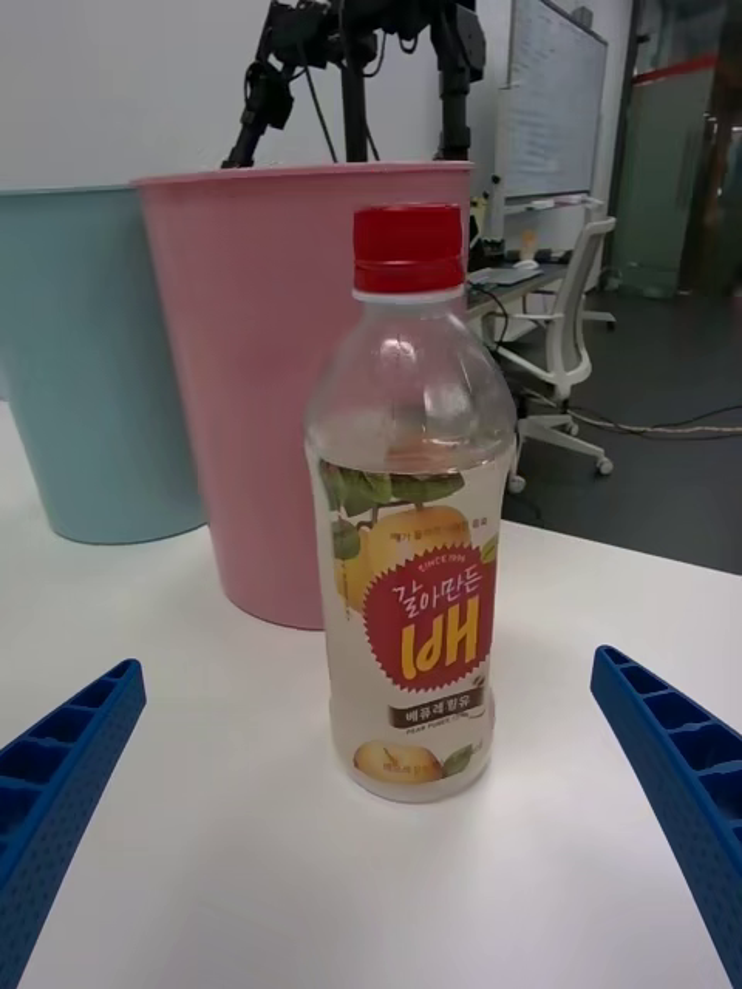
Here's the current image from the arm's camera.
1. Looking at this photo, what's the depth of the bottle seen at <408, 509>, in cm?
17.4 cm
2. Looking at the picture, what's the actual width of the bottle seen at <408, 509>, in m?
0.059 m
